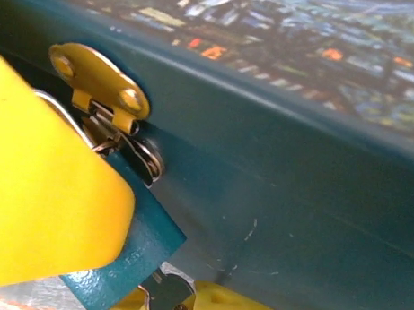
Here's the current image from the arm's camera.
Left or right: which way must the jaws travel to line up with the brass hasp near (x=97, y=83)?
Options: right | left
left

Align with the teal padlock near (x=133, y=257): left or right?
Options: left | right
left

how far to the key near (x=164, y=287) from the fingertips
1.2 cm

